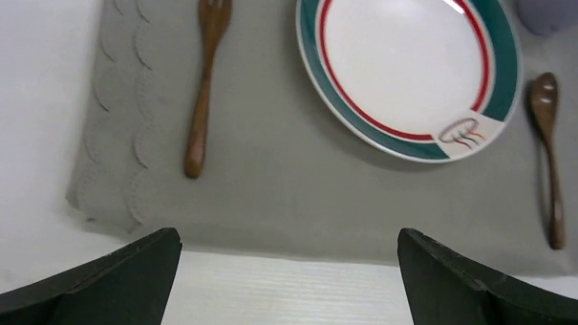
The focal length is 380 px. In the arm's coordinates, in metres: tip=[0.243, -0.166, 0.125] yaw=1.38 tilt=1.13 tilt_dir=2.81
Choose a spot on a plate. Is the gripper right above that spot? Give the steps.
Plate: at (411, 53)
Where the gripper would land: (253, 254)
Error right in the image: about 0.125 m
Error up in the image: about 0.168 m
Image right, in the arm's axes = (cos(yaw), sin(yaw)) = (cos(1.38), sin(1.38)) = (0.190, 0.982)
Image up, in the arm's axes = (-sin(yaw), cos(yaw)) = (-0.982, 0.190)
Move = error right * image right + error up * image up = 0.125 * (0.190, 0.982) + 0.168 * (-0.982, 0.190) = (-0.141, 0.155) m
Goal = tip + move = (0.243, -0.166) + (-0.141, 0.155) = (0.102, -0.011) m
Length of the move = sqrt((-0.141)^2 + 0.155^2) = 0.210 m
Lined up (within 0.02 m)? 0.210 >= 0.02, so no
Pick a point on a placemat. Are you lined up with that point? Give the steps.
Placemat: at (291, 186)
Where the gripper would land: (253, 254)
Error right in the image: about 0.025 m
Error up in the image: about 0.049 m
Image right, in the arm's axes = (cos(yaw), sin(yaw)) = (cos(1.38), sin(1.38)) = (0.190, 0.982)
Image up, in the arm's axes = (-sin(yaw), cos(yaw)) = (-0.982, 0.190)
Move = error right * image right + error up * image up = 0.025 * (0.190, 0.982) + 0.049 * (-0.982, 0.190) = (-0.043, 0.034) m
Goal = tip + move = (0.243, -0.166) + (-0.043, 0.034) = (0.200, -0.132) m
Length of the move = sqrt((-0.043)^2 + 0.034^2) = 0.055 m
Lined up (within 0.02 m)? 0.055 >= 0.02, so no
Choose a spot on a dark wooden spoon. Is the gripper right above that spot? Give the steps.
Dark wooden spoon: at (545, 90)
Where the gripper would land: (253, 254)
Error right in the image: about 0.259 m
Error up in the image: about 0.150 m
Image right, in the arm's axes = (cos(yaw), sin(yaw)) = (cos(1.38), sin(1.38)) = (0.190, 0.982)
Image up, in the arm's axes = (-sin(yaw), cos(yaw)) = (-0.982, 0.190)
Move = error right * image right + error up * image up = 0.259 * (0.190, 0.982) + 0.150 * (-0.982, 0.190) = (-0.098, 0.283) m
Goal = tip + move = (0.243, -0.166) + (-0.098, 0.283) = (0.145, 0.117) m
Length of the move = sqrt((-0.098)^2 + 0.283^2) = 0.299 m
Lined up (within 0.02 m)? 0.299 >= 0.02, so no
